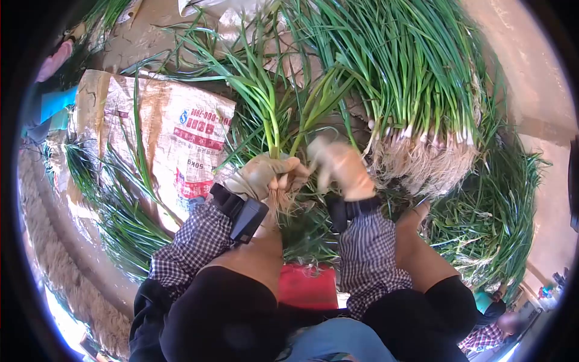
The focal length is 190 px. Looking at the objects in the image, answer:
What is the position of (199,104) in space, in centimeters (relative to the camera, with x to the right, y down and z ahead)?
(-24.9, -18.7, 37.7)

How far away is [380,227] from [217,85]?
0.50 metres

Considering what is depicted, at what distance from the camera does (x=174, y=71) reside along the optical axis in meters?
0.38

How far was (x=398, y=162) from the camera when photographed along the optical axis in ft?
1.34

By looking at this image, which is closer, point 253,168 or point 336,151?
point 253,168

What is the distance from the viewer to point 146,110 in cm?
38.0

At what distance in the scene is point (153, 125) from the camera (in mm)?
394

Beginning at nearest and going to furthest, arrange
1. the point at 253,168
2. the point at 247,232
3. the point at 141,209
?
1. the point at 247,232
2. the point at 253,168
3. the point at 141,209

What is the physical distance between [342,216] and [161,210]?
20.54 inches

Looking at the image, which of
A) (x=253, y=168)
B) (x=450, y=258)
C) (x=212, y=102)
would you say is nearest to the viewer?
(x=253, y=168)

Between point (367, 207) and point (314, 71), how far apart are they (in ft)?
1.19

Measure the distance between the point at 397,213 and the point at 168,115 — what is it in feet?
2.49

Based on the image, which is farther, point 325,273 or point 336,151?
point 325,273

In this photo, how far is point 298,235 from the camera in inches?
18.97

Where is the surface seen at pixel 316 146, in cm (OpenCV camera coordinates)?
(2.6, -6.0, 31.7)

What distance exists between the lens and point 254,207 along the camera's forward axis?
25.5 cm

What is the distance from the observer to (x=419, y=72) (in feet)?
1.04

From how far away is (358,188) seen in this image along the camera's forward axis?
30.9 cm

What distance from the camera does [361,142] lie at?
1.574 ft

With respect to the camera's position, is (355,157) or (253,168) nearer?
(253,168)

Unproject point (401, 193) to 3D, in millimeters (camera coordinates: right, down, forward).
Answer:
(286, 34, 476)

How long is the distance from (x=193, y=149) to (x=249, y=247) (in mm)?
264

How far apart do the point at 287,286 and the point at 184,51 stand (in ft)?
2.56
